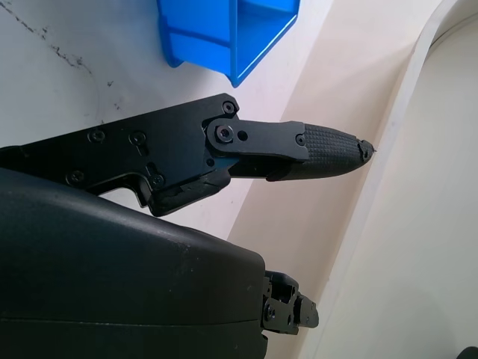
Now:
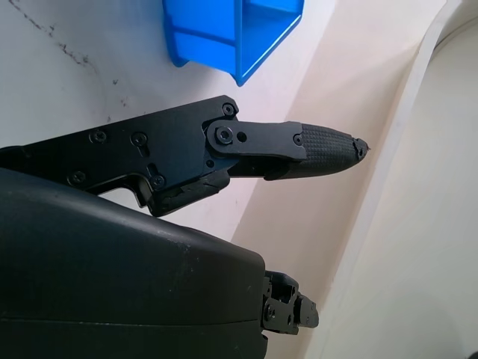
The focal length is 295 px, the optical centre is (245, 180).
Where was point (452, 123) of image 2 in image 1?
[448, 122]
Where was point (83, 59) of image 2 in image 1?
[76, 61]
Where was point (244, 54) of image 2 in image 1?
[239, 55]
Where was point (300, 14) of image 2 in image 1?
[296, 14]
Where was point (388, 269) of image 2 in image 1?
[384, 267]
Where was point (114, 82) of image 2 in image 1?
[109, 84]
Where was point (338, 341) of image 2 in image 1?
[334, 338]
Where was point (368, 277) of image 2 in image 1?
[364, 275]
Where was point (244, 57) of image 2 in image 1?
[239, 57]
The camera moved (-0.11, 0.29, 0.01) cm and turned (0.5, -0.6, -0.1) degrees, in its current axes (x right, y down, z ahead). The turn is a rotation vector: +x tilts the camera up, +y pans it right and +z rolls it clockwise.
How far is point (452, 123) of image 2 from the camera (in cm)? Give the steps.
In image 1: (448, 122)
Lens distortion: small
Corrected for the turn = (448, 122) rotated by (-0.5, 0.6, 0.1) degrees = (452, 125)
Parallax in y = 125 − 123 = 2 px, too small to triangulate
Depth by eye ≈ 70.0 cm
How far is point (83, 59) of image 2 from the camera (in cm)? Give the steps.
In image 1: (76, 61)
Lens distortion: small
Corrected for the turn = (76, 61) rotated by (-0.5, 0.6, 0.1) degrees = (81, 64)
Parallax in y = 64 − 59 = 5 px, too small to triangulate
Depth by eye ≈ 16.6 cm
